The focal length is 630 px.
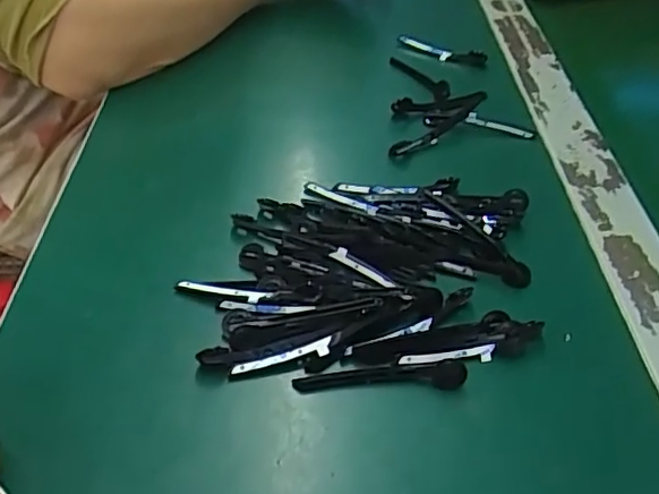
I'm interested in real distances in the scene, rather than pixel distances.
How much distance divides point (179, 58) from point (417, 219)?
242 mm

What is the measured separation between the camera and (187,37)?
46.5cm

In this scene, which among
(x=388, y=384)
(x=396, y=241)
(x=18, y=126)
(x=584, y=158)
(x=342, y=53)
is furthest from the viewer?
(x=18, y=126)

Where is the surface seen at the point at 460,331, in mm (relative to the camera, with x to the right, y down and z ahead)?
(60, 39, 293)

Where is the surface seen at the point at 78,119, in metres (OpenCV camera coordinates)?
(-0.262, -0.133, 0.662)

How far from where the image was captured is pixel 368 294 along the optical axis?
0.991 feet

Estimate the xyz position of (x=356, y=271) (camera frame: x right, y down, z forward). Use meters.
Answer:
(0.013, 0.012, 0.314)

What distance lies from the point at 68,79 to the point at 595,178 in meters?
0.35

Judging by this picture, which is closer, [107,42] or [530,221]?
[530,221]

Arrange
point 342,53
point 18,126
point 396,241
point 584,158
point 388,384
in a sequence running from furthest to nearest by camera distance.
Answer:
1. point 18,126
2. point 342,53
3. point 584,158
4. point 396,241
5. point 388,384

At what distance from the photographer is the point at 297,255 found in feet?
1.05

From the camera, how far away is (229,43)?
0.51 m

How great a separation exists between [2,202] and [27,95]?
12.0cm

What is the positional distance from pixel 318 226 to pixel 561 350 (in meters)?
0.14

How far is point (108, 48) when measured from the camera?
426 mm

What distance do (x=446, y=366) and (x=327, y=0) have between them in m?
0.41

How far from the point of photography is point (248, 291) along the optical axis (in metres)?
0.30

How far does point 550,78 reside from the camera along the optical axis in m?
0.47

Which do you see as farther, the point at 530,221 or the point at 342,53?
the point at 342,53

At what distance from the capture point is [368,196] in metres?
0.36

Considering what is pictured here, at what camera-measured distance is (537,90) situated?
460 mm

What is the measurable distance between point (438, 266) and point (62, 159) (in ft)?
1.63

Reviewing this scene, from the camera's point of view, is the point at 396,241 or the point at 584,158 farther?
the point at 584,158
